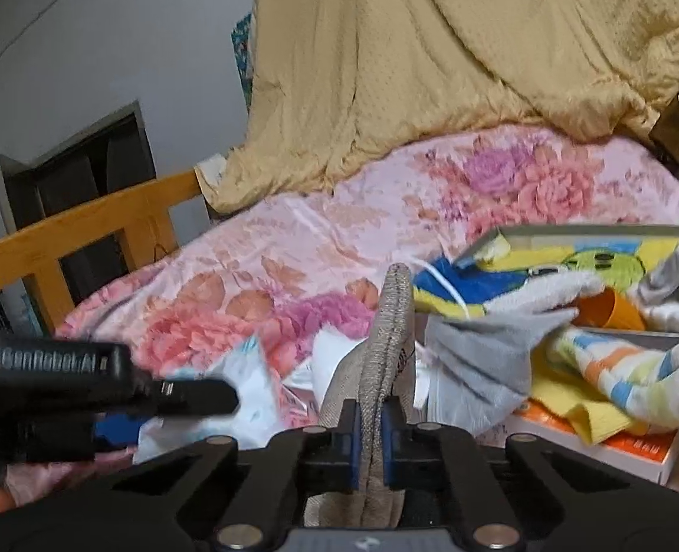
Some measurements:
Q1. whats closer to the camera the point at [51, 189] or the point at [530, 139]
A1. The point at [530, 139]

Q2. How far is the point at [302, 29] from me, looking through this camera? In millimeters, please.
A2. 1108 mm

Q3. Tell me the distance between the camera and the point at [311, 478]. In millimeters, please.
A3. 86 mm

Q4. Please verify whether the lens is less than 610 mm from the point at [107, 67]. True or false?
A4. False

Q5. Please report the distance between the lens and the point at [284, 446]. In millimeters, please.
A5. 86 mm

